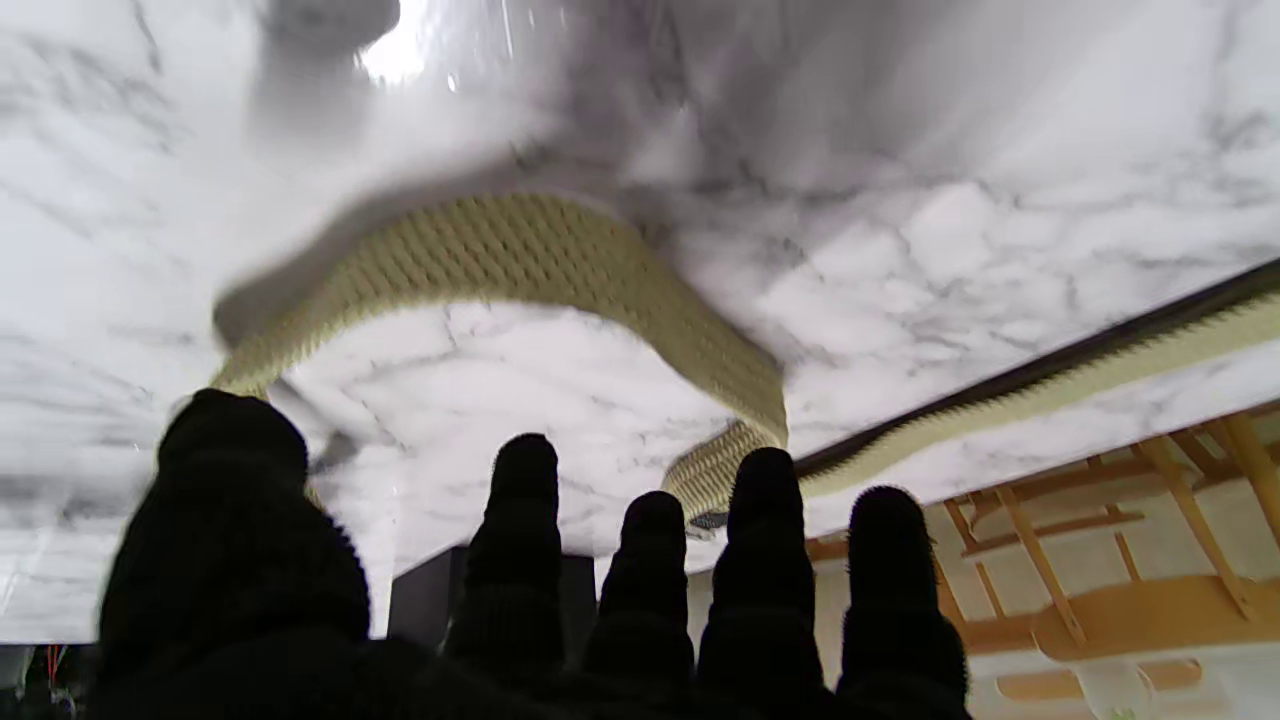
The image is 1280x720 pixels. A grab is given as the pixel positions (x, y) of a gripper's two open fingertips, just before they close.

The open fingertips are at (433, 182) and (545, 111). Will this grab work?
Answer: No

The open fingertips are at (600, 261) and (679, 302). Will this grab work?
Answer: No

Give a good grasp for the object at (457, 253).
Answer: [[630, 345], [696, 235]]

